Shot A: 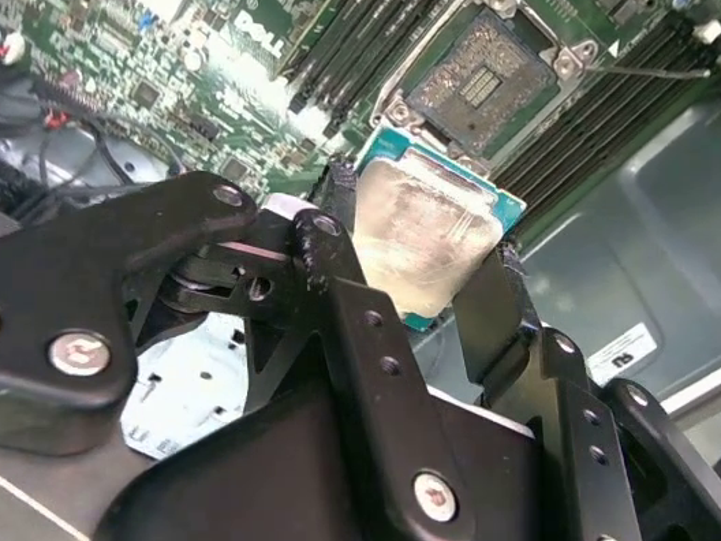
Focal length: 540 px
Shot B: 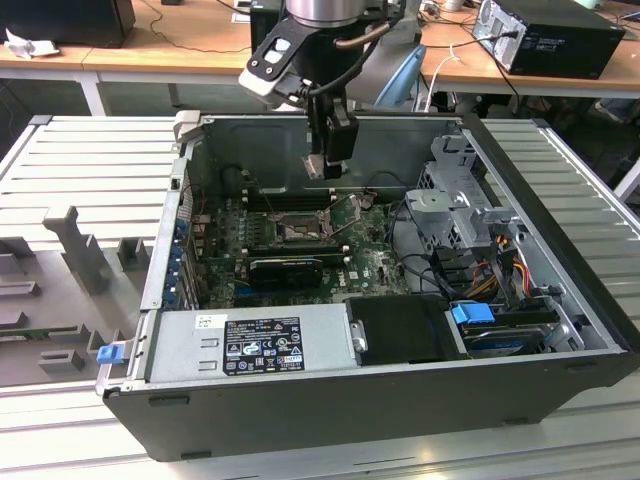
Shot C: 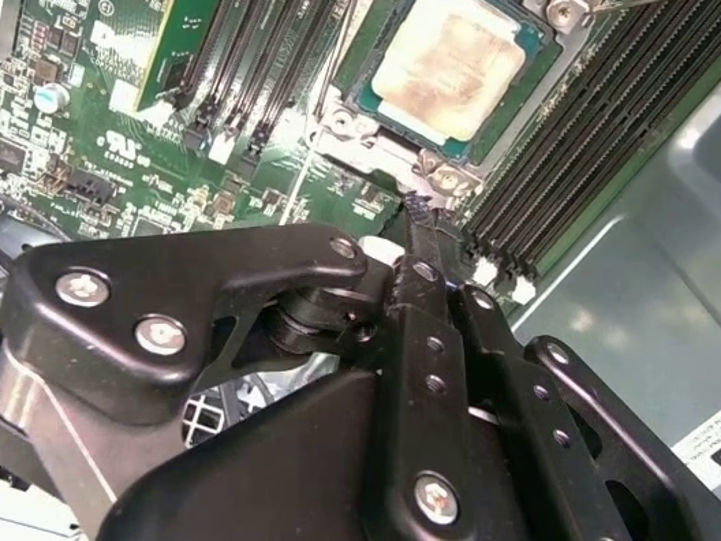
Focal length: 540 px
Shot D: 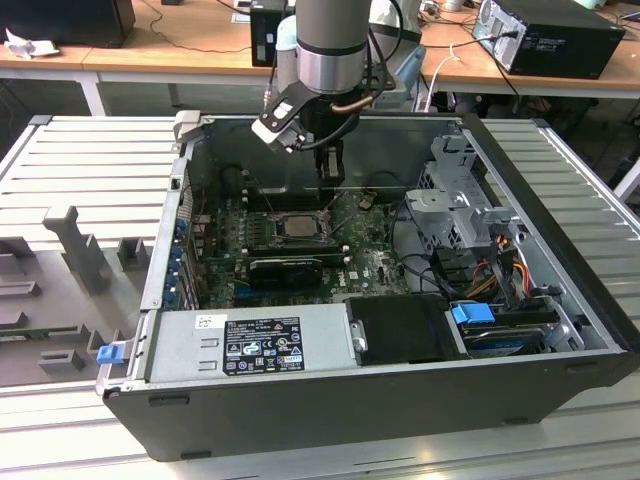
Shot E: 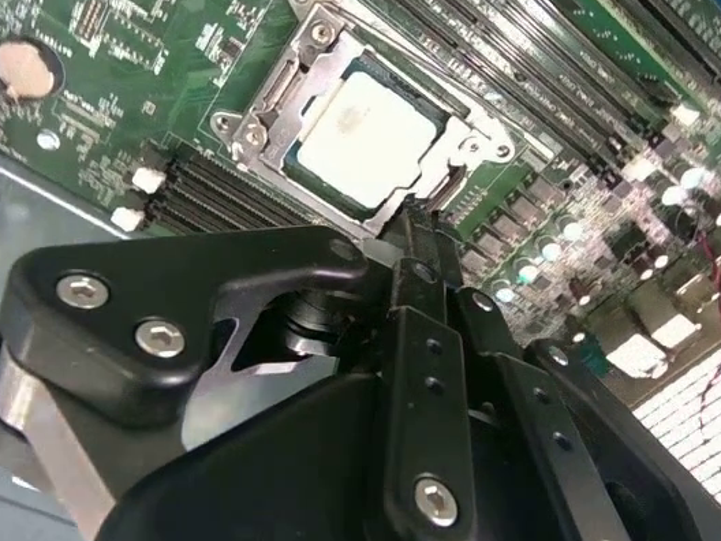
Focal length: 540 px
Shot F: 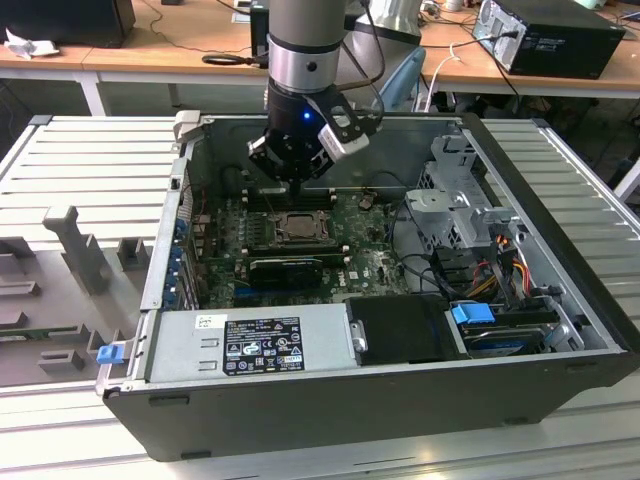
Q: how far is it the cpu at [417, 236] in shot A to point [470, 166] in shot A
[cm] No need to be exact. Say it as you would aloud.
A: sixteen centimetres
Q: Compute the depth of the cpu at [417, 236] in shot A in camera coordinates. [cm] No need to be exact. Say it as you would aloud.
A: fifteen centimetres
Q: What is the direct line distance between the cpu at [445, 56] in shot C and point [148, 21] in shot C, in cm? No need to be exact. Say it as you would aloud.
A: ten centimetres
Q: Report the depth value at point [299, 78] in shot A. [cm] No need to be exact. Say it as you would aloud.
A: twenty-seven centimetres
